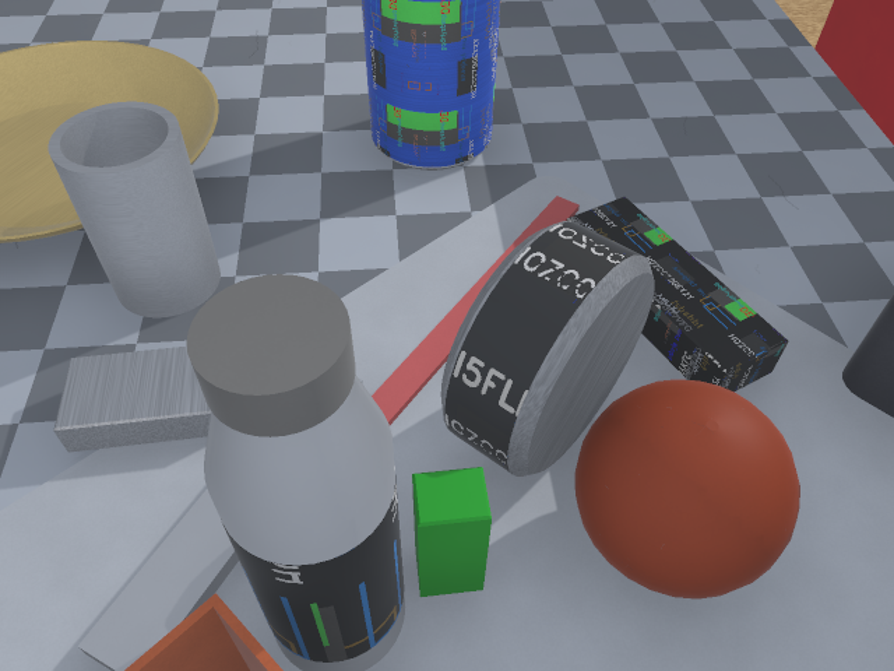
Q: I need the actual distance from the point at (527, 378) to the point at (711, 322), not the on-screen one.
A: 116 mm.
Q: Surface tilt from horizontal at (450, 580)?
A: 90°.
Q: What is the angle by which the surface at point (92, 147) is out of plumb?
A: 0°.
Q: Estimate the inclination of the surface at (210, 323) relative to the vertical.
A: 90°.
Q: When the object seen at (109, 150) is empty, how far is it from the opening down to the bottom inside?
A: 73 mm.
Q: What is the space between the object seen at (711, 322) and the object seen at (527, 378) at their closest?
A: 23 mm.
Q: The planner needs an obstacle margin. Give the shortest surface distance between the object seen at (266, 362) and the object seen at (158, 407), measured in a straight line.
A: 61 mm.
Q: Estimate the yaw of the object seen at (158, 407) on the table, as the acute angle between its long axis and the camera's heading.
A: 81°.
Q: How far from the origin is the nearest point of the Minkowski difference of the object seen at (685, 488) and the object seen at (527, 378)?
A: 9 mm.
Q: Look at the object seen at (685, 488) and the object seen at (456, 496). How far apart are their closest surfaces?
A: 30 mm.
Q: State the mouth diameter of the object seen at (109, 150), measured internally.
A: 39 mm.
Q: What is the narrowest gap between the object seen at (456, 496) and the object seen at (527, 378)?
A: 13 mm.
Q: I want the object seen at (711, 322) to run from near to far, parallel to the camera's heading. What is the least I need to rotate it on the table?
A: 30°.
